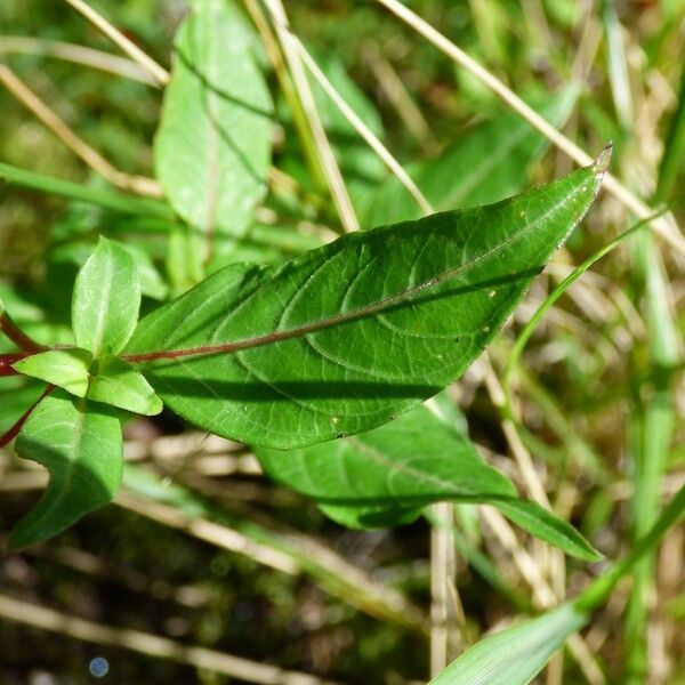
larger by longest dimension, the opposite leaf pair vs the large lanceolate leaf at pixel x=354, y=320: the large lanceolate leaf
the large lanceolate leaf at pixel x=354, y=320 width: 2.1 centimeters
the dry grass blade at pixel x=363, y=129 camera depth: 21.1 centimeters
